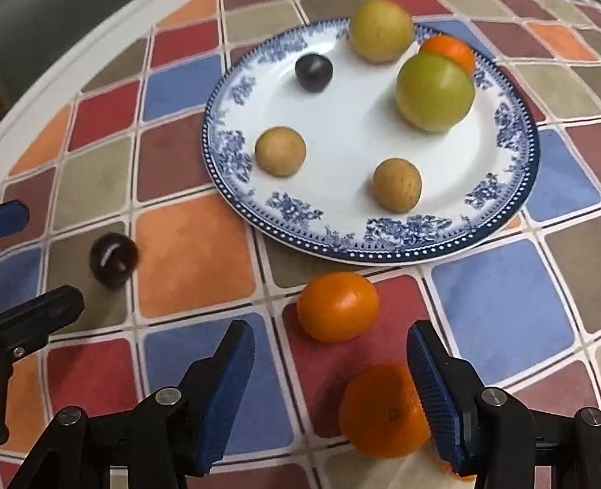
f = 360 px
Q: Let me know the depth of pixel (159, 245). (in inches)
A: Around 7.6 inches.
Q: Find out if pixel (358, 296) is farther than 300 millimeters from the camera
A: no
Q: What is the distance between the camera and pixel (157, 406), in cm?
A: 7.6 centimeters.
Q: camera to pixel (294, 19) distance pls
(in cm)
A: Maybe 28.2 centimeters.
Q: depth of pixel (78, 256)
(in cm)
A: Pixel (78, 256) sits about 19.7 centimeters away.
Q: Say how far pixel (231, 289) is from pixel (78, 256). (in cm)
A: Estimated: 11.1 centimeters.
